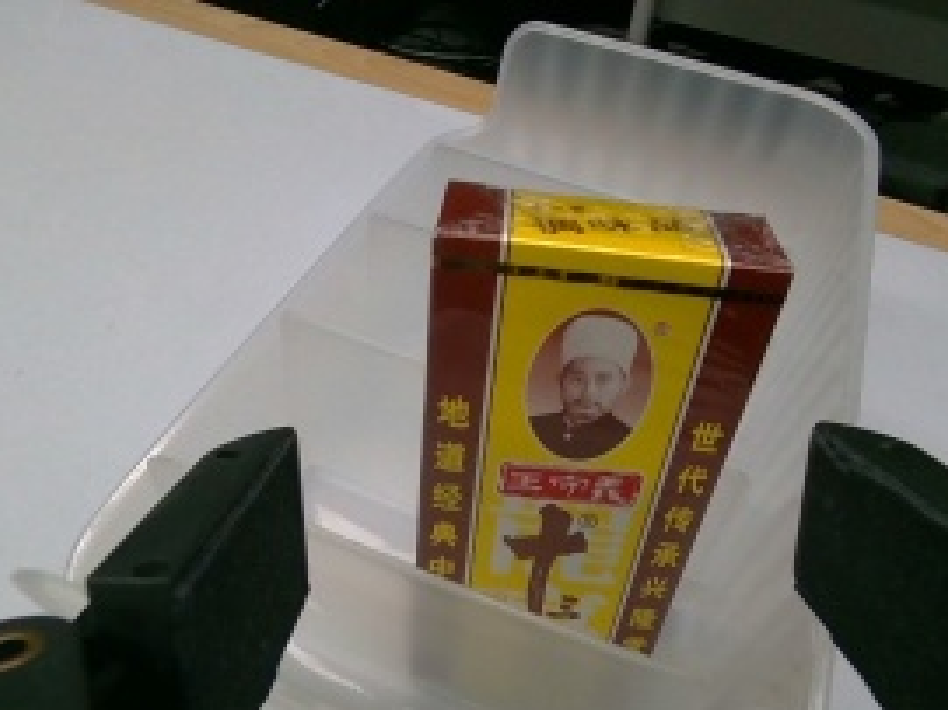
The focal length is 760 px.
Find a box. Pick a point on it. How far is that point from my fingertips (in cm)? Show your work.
Where the fingertips would meet: at (548, 463), depth ~ 11.2 cm
Box: at (606, 302), depth ~ 13.0 cm
Forward = object depth - fingertip depth = 13.0 - 11.2 = 1.8 cm
Right of the fingertips ~ 1.1 cm
Down from the fingertips ~ -2.6 cm
Straight-line distance = sqrt(forward**2 + right**2 + down**2) = sqrt(1.8**2 + 1.1**2 + (-2.6)**2) = 3.3 cm
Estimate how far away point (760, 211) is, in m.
0.270
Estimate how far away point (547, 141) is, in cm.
28.4
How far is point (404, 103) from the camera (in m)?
0.400
